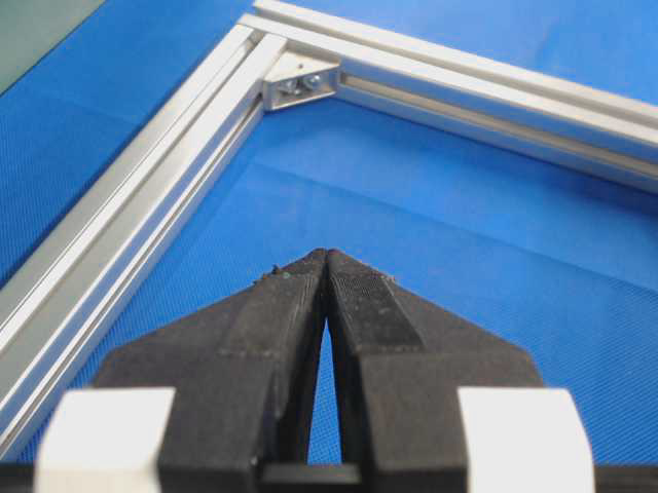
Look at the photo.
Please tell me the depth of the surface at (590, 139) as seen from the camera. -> Maybe 11.1 inches.
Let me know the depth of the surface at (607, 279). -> 10.1 inches, roughly.
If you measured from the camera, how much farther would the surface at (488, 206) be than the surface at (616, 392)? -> About 2.1 inches further away.
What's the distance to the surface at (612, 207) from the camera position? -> I'd say 11.1 inches.
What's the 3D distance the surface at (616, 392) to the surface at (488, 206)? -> Around 3.6 inches.
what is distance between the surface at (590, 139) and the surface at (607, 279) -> About 2.5 inches.
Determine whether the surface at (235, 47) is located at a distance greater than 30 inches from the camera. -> Nope
